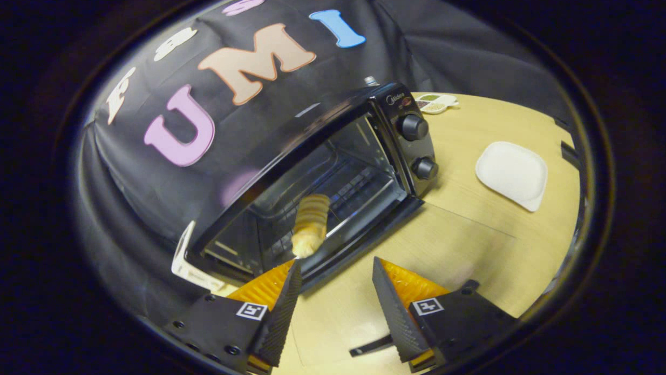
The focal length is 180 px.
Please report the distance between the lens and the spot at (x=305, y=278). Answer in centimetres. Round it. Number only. 23
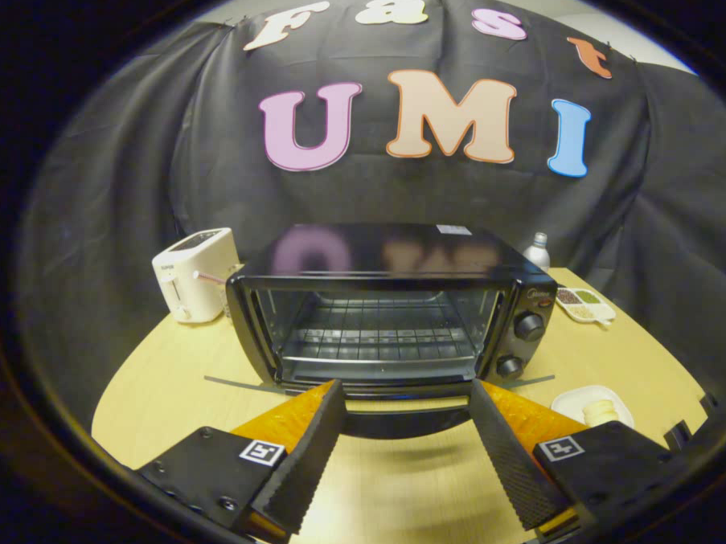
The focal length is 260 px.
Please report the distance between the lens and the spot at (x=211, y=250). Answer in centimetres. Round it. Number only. 46
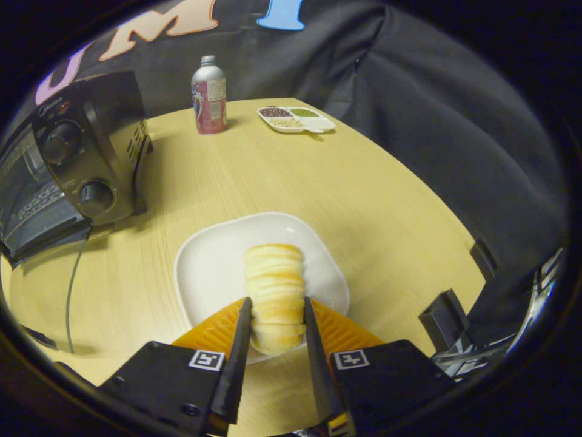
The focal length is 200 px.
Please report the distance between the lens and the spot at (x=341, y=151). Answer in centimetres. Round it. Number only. 35
